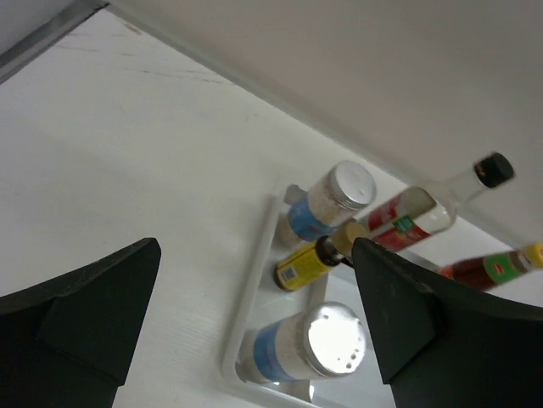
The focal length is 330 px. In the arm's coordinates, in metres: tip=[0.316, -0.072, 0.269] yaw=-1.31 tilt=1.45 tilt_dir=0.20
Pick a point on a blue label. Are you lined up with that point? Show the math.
Blue label: at (265, 354)
Where the gripper would land, going straight down: (156, 342)
Offset right in the picture ~ 0.098 m
Offset up in the picture ~ -0.015 m
Picture right, in the arm's axes = (cos(yaw), sin(yaw)) = (cos(-1.31), sin(-1.31)) = (0.258, -0.966)
Picture up, in the arm's axes = (-sin(yaw), cos(yaw)) = (0.966, 0.258)
Move = offset right * picture right + offset up * picture up = 0.098 * (0.258, -0.966) + (-0.015) * (0.966, 0.258) = (0.011, -0.099) m
New position = tip + move = (0.316, -0.072) + (0.011, -0.099) = (0.327, -0.171) m
Length of the move = sqrt(0.011**2 + (-0.099)**2) = 0.100 m
Lined up (within 0.02 m)? 0.100 >= 0.02, so no
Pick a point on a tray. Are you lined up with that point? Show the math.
Tray: at (265, 303)
Where the gripper would land, going straight down: (156, 342)
Offset right in the picture ~ 0.125 m
Offset up in the picture ~ 0.055 m
Picture right, in the arm's axes = (cos(yaw), sin(yaw)) = (cos(-1.31), sin(-1.31)) = (0.258, -0.966)
Picture up, in the arm's axes = (-sin(yaw), cos(yaw)) = (0.966, 0.258)
Move = offset right * picture right + offset up * picture up = 0.125 * (0.258, -0.966) + 0.055 * (0.966, 0.258) = (0.085, -0.107) m
New position = tip + move = (0.316, -0.072) + (0.085, -0.107) = (0.401, -0.179) m
Length of the move = sqrt(0.085**2 + (-0.107)**2) = 0.137 m
Lined up (within 0.02 m)? 0.137 >= 0.02, so no
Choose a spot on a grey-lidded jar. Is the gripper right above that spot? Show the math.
Grey-lidded jar: at (345, 190)
Where the gripper would land, going straight down: (156, 342)
Offset right in the picture ~ 0.150 m
Offset up in the picture ~ 0.139 m
Picture right, in the arm's axes = (cos(yaw), sin(yaw)) = (cos(-1.31), sin(-1.31)) = (0.258, -0.966)
Picture up, in the arm's axes = (-sin(yaw), cos(yaw)) = (0.966, 0.258)
Move = offset right * picture right + offset up * picture up = 0.150 * (0.258, -0.966) + 0.139 * (0.966, 0.258) = (0.173, -0.109) m
New position = tip + move = (0.316, -0.072) + (0.173, -0.109) = (0.489, -0.181) m
Length of the move = sqrt(0.173**2 + (-0.109)**2) = 0.204 m
Lined up (within 0.02 m)? 0.204 >= 0.02, so no
